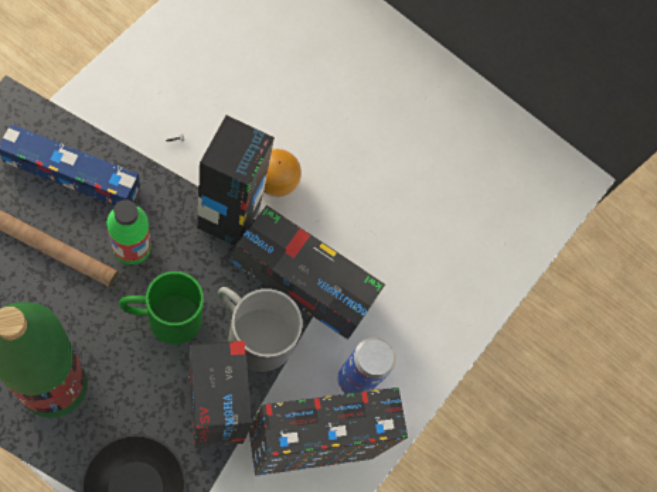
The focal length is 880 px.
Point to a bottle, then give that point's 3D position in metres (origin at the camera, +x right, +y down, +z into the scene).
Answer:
[129, 232], at (-0.255, -0.017, 1.126)

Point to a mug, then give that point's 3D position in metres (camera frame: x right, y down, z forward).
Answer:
(170, 306), at (-0.217, 0.083, 1.202)

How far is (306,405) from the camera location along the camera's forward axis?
0.98 metres

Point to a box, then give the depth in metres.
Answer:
(326, 430), 0.975 metres

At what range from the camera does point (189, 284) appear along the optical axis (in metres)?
1.15

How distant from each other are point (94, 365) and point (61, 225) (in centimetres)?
20.7

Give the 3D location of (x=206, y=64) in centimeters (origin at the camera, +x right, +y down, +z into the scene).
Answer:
(-18.6, -27.5, 134.8)

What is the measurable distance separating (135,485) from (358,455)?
0.953 feet

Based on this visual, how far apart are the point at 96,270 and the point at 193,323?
6.48 inches

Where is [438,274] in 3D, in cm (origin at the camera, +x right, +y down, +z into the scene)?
(15.9, 4.3, 128.5)

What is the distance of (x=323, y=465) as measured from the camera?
3.782ft

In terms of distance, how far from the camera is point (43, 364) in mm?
912

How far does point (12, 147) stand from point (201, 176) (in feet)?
1.00

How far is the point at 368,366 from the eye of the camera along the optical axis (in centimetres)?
108.1

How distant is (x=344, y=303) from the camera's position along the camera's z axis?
3.841ft

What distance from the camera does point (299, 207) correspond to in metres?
1.29

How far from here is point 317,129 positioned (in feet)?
4.39
